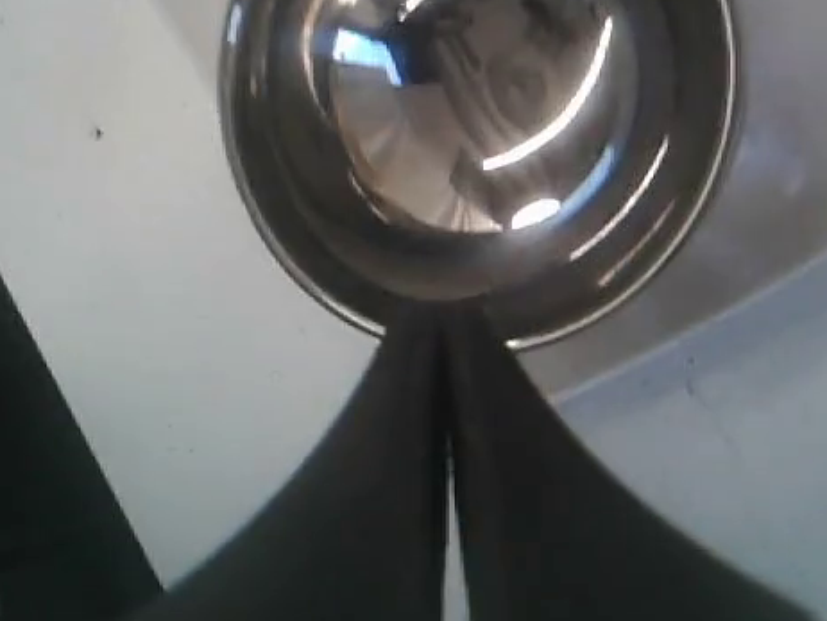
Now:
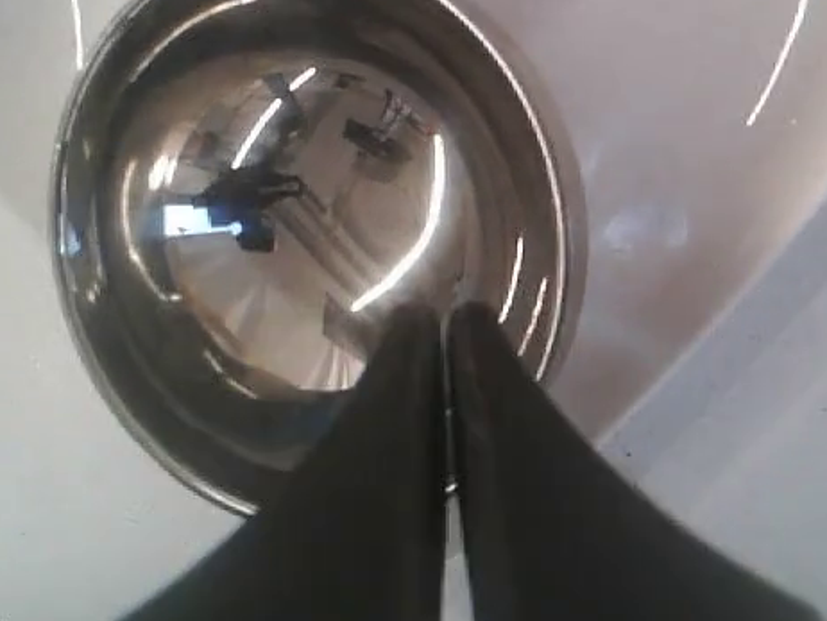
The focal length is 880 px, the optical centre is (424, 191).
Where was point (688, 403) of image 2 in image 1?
[762, 328]
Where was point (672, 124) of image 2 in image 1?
[826, 69]
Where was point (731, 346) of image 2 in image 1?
[819, 287]
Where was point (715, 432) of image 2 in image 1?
[780, 359]
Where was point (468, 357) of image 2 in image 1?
on the gripper
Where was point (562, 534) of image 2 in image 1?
on the gripper
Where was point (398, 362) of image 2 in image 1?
on the gripper
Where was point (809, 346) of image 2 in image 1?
out of view
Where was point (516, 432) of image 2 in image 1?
on the gripper
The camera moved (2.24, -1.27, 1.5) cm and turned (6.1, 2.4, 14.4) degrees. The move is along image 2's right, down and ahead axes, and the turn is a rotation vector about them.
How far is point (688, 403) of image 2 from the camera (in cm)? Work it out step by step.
Same point in image 1: (762, 328)
Lens distortion: small
Without the rotation = (762, 328) rotated by (-6.1, -2.4, -14.4) degrees = (761, 337)
Disparity in x = 761 − 688 = 73 px
Pixels from centre = 761 − 424 = 337 px
Depth = (focal length × move right − pixels from centre × move ahead) ÷ disparity = (880 × 2.24 − 337 × 1.5) ÷ 73 = (1971.2 − 505.5) ÷ 73 = 1465.7 ÷ 73 = 20.1 cm
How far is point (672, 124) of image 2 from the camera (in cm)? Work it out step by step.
Same point in image 1: (826, 69)
Lens distortion: small
Without the rotation = (826, 69) rotated by (-6.1, -2.4, -14.4) degrees = (747, 75)
Disparity in x = 747 − 672 = 75 px
Pixels from centre = 747 − 424 = 323 px
Depth = (focal length × move right − pixels from centre × move ahead) ÷ disparity = (880 × 2.24 − 323 × 1.5) ÷ 75 = (1971.2 − 484.5) ÷ 75 = 1486.7 ÷ 75 = 19.8 cm
